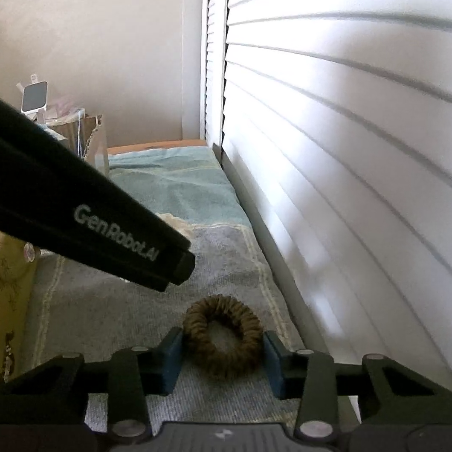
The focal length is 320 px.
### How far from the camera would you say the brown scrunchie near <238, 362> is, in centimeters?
Around 14.8 cm.

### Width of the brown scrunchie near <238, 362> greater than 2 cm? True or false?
True.

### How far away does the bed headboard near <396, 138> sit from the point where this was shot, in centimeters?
Around 10.2 cm.

